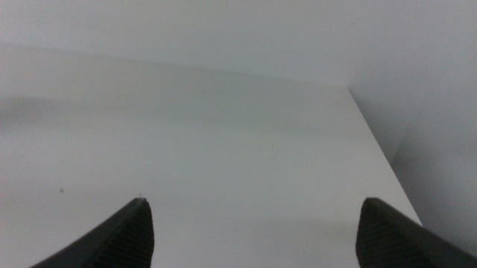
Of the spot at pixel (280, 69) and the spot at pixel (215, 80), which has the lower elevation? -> the spot at pixel (215, 80)
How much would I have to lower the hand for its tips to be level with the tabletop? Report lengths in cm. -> approx. 15.2 cm
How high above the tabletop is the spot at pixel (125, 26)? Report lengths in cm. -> approx. 6.6 cm
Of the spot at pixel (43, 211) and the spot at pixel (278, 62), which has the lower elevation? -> the spot at pixel (43, 211)
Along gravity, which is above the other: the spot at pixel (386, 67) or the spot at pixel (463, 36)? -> the spot at pixel (463, 36)
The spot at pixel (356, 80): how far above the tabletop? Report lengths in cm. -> approx. 1.9 cm
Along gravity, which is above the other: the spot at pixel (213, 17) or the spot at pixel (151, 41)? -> the spot at pixel (213, 17)
